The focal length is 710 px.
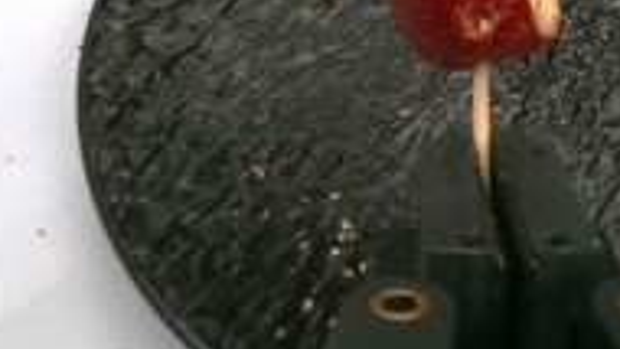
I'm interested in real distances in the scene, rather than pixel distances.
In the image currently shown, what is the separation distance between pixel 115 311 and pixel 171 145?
0.136 feet

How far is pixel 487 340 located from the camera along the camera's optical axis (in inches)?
3.09

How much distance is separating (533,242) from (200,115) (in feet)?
0.393

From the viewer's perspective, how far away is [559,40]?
198mm

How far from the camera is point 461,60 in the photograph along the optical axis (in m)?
0.094

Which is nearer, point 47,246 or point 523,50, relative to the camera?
point 523,50

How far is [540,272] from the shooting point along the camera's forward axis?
0.241 ft

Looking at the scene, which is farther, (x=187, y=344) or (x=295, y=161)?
(x=295, y=161)

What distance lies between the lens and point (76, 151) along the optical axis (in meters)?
0.196

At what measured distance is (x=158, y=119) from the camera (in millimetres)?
178

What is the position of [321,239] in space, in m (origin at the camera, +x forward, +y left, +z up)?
(0.168, -0.003, -0.015)

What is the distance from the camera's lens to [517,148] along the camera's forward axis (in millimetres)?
98

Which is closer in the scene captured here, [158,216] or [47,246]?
[158,216]

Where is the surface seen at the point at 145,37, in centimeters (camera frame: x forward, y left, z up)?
(18.8, 4.2, 3.5)

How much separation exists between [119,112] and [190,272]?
0.045 meters

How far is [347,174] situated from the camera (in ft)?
0.585

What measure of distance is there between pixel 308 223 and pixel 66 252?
0.061 m
